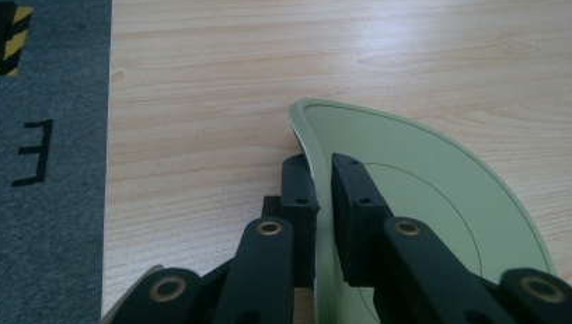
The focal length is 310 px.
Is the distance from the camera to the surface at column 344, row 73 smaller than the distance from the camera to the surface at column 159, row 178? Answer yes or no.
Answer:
no
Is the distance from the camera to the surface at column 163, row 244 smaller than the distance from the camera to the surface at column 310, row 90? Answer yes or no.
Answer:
yes
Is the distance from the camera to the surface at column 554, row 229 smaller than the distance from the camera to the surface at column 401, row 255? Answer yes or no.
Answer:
no
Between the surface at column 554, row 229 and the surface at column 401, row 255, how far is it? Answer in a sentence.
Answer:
The surface at column 401, row 255 and the surface at column 554, row 229 are 15.8 centimeters apart.
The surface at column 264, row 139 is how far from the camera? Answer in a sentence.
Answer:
From where the picture was taken, the surface at column 264, row 139 is about 17.3 centimeters away.
